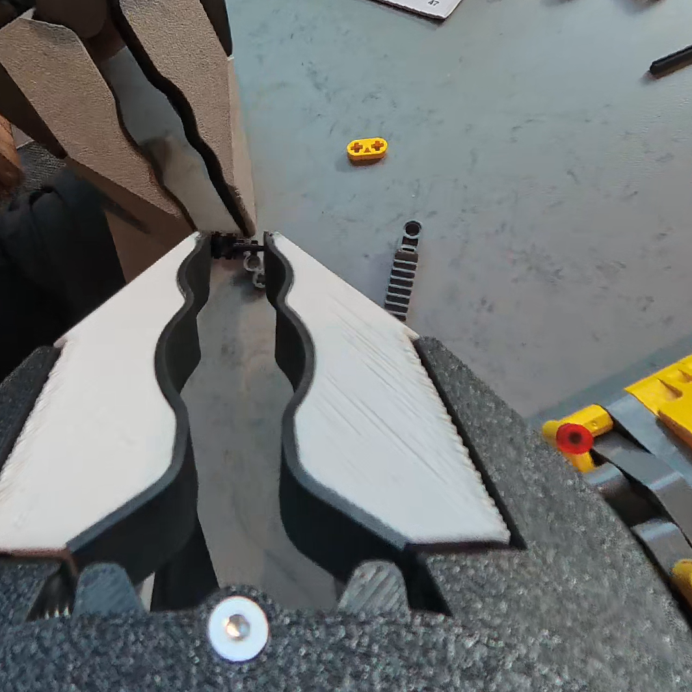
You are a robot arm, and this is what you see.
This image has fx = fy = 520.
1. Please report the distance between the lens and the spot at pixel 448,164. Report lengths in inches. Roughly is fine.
8 inches
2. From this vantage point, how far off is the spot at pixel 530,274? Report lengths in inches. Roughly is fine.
8 inches
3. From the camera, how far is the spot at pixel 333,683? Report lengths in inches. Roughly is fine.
2 inches
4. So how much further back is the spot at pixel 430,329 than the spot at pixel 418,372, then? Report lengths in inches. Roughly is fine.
4 inches
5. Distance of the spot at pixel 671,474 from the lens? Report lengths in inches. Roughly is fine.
6 inches
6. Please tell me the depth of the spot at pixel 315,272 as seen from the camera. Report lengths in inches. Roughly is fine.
5 inches
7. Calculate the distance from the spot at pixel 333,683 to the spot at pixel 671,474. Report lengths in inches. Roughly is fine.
5 inches
